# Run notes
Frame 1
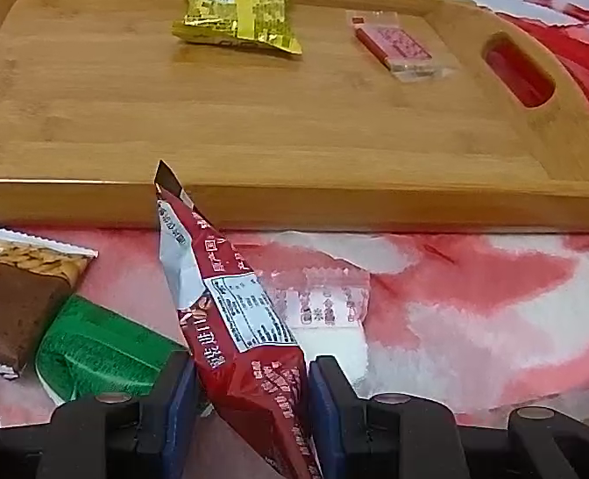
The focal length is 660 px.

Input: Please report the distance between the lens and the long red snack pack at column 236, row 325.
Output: 6.2 in.
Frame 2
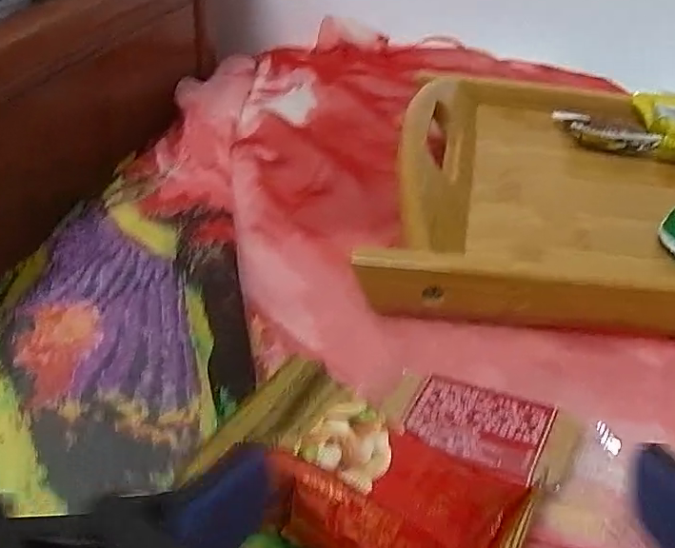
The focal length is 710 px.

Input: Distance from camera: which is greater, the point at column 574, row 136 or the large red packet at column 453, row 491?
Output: The point at column 574, row 136.
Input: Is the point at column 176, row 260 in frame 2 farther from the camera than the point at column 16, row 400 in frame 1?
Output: Yes.
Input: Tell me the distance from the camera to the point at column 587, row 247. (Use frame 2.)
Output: 12.2 in.
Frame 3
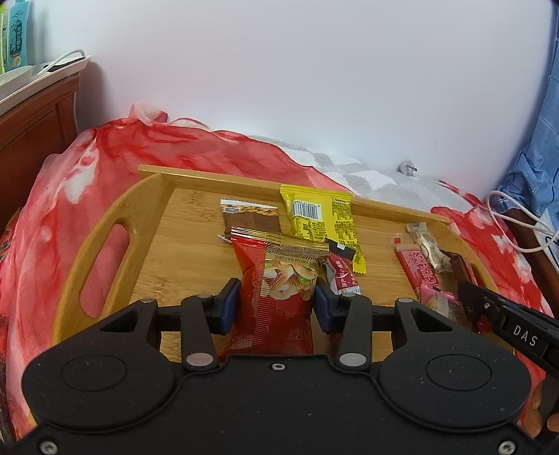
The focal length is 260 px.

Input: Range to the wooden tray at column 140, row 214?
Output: 7.8 in.
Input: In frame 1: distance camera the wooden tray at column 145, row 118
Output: 11.9 in.
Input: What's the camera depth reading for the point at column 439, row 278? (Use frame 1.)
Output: 10.1 in.
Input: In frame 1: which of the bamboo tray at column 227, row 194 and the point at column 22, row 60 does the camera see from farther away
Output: The point at column 22, row 60.
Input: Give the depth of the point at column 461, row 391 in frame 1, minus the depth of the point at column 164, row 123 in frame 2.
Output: -13.3 in.
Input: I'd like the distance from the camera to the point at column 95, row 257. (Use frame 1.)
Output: 9.1 in.
